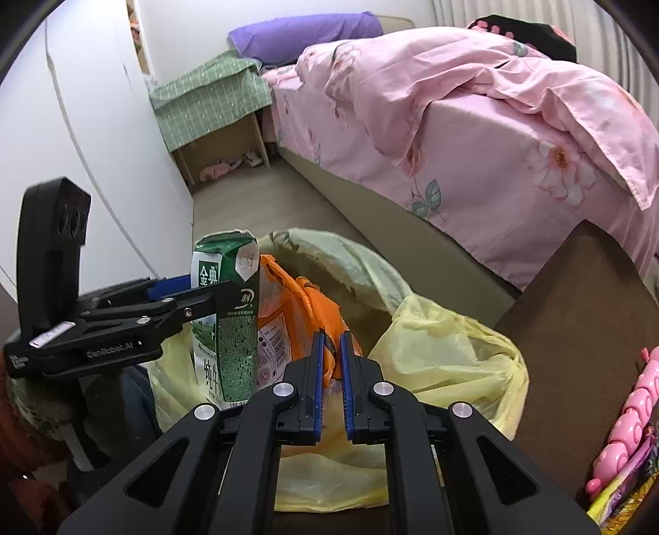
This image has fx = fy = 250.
Prompt: Quick one: depth of the spot at pixel column 310, row 276, in meters?
Response: 0.248

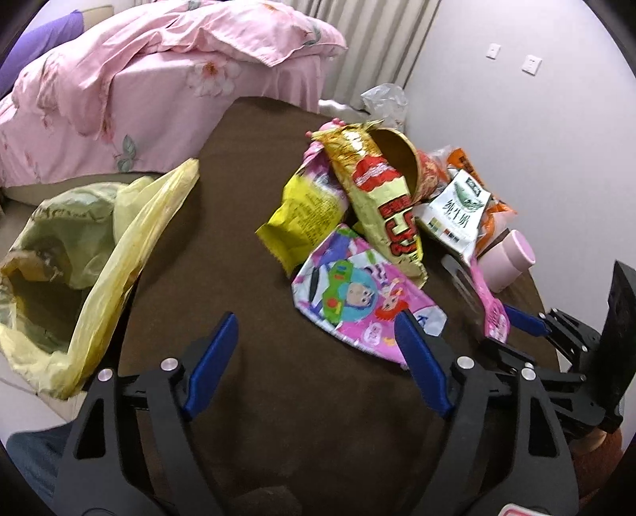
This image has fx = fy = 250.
Prompt: Quick one: depth of the spot at pixel column 357, row 103, in meters?
Response: 1.870

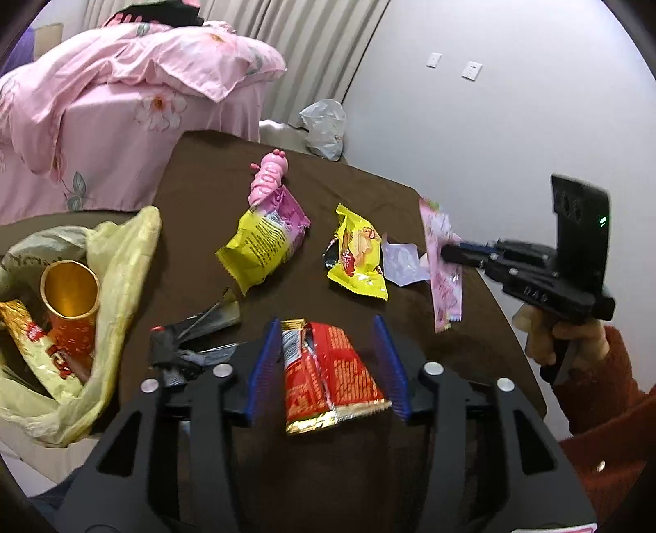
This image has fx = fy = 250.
Prompt: Quick one: depth of the spot at pixel column 420, row 280, in meters?
Response: 0.309

